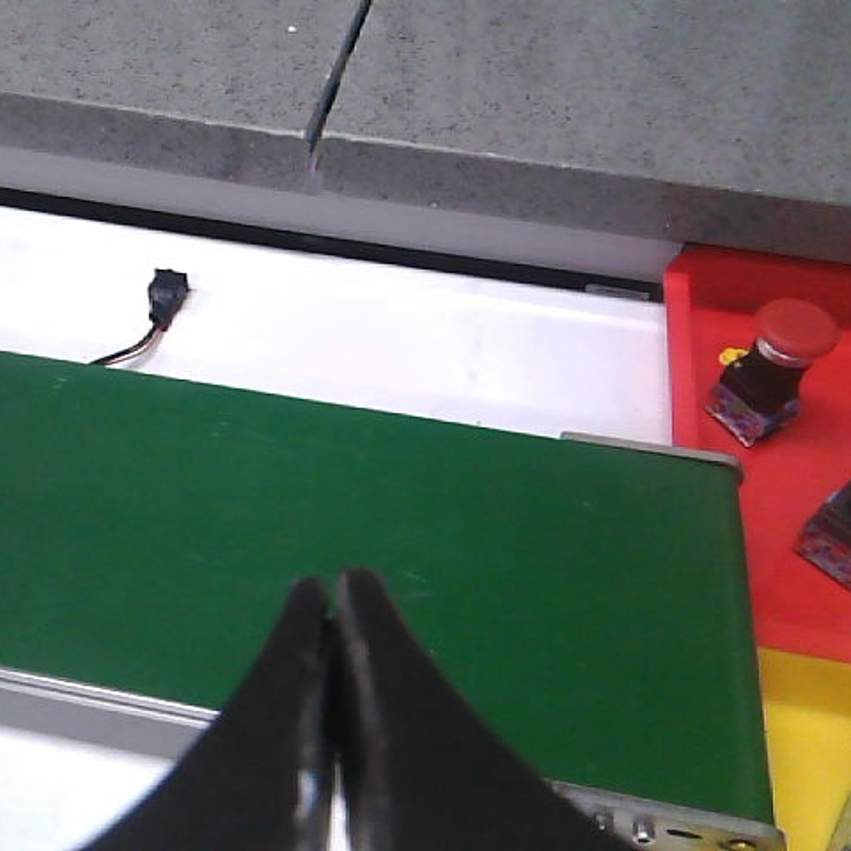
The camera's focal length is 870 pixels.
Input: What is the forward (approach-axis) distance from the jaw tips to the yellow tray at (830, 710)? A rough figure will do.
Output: Around 21 cm forward.
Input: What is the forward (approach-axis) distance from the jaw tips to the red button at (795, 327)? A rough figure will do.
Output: Around 31 cm forward.
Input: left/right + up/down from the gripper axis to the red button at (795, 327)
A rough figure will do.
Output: In the gripper's own frame, pointing the fingers straight at the red button at (795, 327) calls for a shift of 22 cm to the right and 4 cm down.
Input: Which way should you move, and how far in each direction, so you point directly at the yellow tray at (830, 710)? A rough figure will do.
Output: Go 21 cm to the right and 18 cm down.
